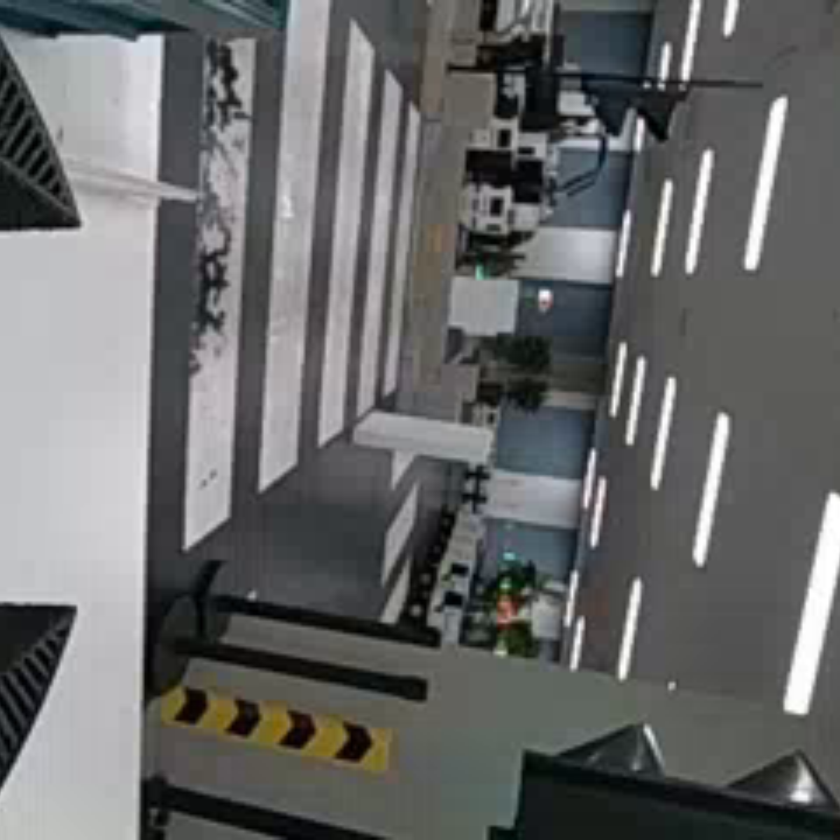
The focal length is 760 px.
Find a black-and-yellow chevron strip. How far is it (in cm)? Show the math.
Location: (313, 736)
Edge pixels: (162, 702), (391, 753)
Apparent span = sqrt((391 - 162)^2 + (753 - 702)^2) = 235 px
True span ≈ 78.2 cm
Depth = focal length * true span / apparent span = 760 * 78.2 / 235 = 252.9 cm
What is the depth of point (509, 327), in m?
8.97
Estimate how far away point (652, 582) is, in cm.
779.1
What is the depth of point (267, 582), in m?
3.64
